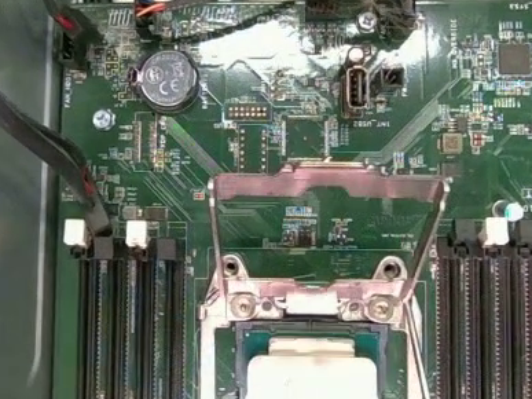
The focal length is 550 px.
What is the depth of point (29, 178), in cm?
19.1
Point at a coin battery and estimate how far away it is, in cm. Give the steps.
Location: (168, 80)
Edges: (148, 55), (188, 106)
Size in the image = √((188 - 148)² + (106 - 55)²) = 65 px
True size ≈ 2.3 cm
Distance = focal length × true size / size in the image = 550 × 2.3 / 65 = 19.5 cm
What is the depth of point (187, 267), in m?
0.190
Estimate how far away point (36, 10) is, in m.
0.189
